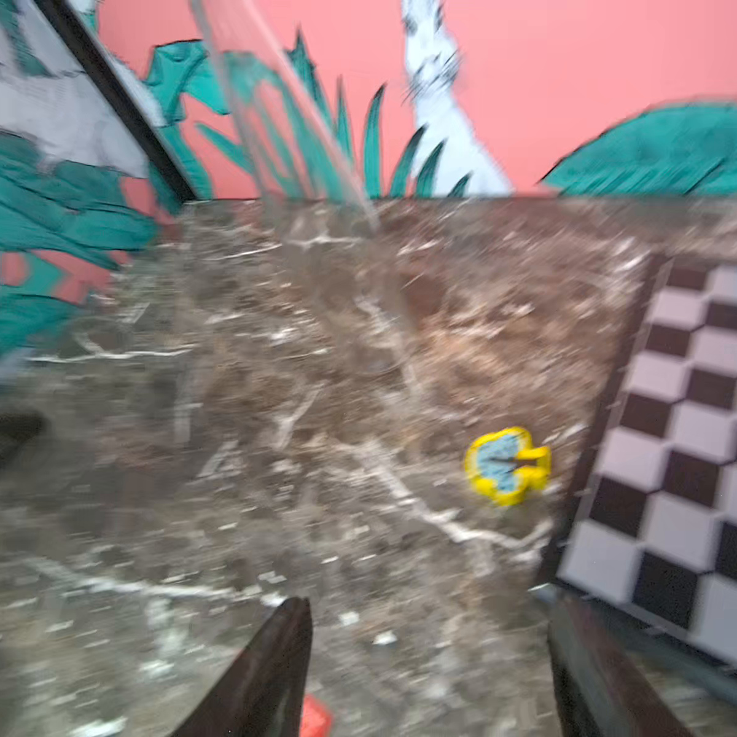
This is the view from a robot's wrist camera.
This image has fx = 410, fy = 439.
How far forward of the tool tip is the chessboard at (726, 492), along the tool axis (mm)?

approx. 120 mm

Sideways, where's the chessboard at (726, 492) compared to the fingertips (mm)?

169 mm right

